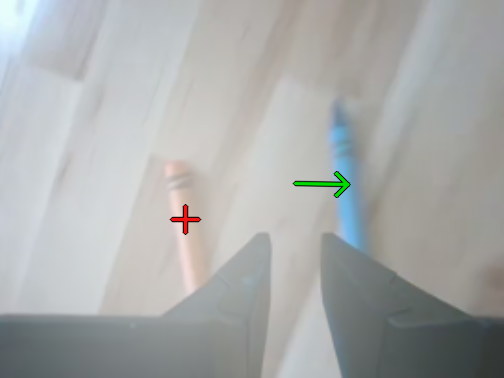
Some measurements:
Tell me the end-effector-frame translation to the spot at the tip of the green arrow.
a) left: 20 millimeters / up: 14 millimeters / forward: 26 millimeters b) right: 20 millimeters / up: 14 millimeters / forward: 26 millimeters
b
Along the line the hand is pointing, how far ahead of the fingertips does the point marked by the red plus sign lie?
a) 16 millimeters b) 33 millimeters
b
